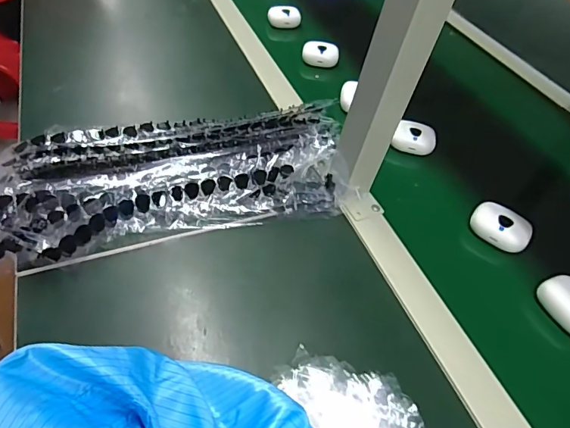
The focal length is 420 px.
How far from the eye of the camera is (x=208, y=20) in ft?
2.483

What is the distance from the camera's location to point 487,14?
103.3 cm

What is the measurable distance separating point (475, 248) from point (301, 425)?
32.9 centimetres

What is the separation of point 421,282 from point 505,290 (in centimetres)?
11.4

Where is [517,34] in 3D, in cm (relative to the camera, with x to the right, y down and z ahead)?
(52.6, -41.3, 99.2)

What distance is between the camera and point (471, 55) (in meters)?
0.784

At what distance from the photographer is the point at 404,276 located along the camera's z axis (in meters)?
0.464

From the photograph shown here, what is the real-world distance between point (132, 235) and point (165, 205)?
46 mm

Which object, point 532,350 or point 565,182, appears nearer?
point 532,350

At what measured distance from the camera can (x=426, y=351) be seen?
423mm

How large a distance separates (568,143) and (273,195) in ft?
1.602

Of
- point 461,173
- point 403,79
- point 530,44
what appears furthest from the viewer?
point 530,44

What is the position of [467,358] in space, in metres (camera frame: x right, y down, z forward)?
(0.160, 0.126, 0.416)

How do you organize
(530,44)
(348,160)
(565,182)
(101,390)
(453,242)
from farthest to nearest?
1. (530,44)
2. (565,182)
3. (453,242)
4. (348,160)
5. (101,390)

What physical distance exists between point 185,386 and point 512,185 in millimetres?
650

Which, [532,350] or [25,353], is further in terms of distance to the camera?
[532,350]

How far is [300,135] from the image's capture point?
1.707ft

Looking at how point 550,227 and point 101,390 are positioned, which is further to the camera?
point 550,227

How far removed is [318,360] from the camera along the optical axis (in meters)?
0.387

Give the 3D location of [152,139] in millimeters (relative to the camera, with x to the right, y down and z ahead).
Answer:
(-160, -90, 490)

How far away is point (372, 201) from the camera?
518 millimetres

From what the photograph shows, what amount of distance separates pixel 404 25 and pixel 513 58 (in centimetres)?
52.4

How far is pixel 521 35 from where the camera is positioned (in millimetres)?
987
